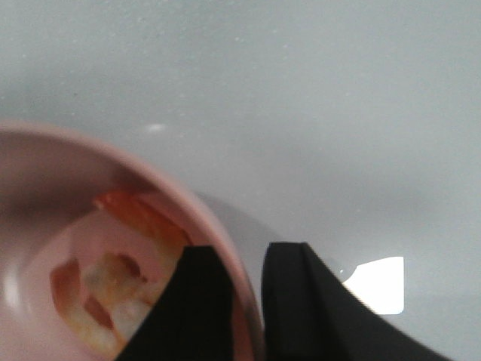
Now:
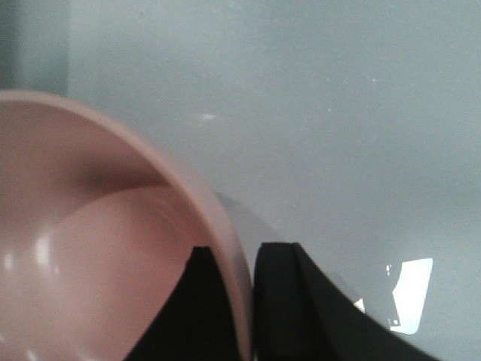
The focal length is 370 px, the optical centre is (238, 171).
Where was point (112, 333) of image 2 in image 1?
out of view
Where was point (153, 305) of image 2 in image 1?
out of view
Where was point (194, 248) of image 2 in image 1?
on the gripper
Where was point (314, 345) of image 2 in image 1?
on the gripper
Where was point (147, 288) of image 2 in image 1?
out of view
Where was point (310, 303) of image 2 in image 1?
on the gripper
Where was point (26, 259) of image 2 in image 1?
out of view
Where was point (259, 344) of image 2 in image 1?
on the gripper
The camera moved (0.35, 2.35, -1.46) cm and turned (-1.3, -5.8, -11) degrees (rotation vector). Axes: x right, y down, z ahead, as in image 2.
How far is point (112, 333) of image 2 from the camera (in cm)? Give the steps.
Match in image 1: out of view, so can't triangulate
Depth by eye ≈ 15.1 cm
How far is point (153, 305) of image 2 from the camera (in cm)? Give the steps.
Match in image 1: out of view, so can't triangulate
Depth by eye ≈ 15.1 cm
